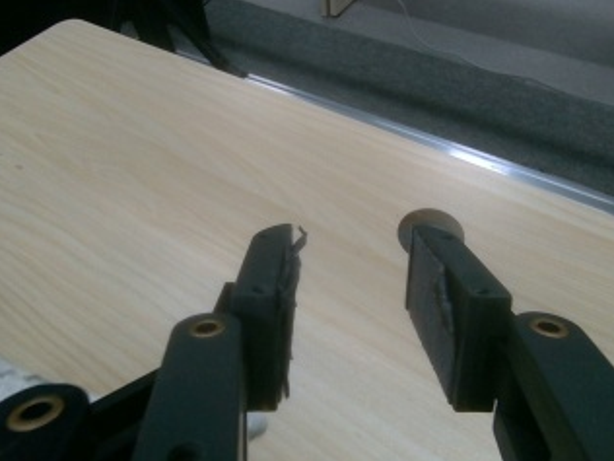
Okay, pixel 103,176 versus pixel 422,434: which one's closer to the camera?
The nearer to the camera, of pixel 103,176 and pixel 422,434, is pixel 422,434.

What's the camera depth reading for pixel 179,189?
In this image, the depth of pixel 179,189 is roughly 367 millimetres.

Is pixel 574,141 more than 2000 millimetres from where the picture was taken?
no

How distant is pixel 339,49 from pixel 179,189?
The estimated distance from pixel 339,49 to pixel 179,189 is 1352 millimetres.

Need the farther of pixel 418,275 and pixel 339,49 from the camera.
Seen from the camera, of pixel 418,275 and pixel 339,49 the further one is pixel 339,49.

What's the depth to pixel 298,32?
Seen from the camera, pixel 298,32 lies at a depth of 1628 millimetres.

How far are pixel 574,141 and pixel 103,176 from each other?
The straight-line distance between pixel 574,141 and pixel 103,176 is 1281 millimetres.

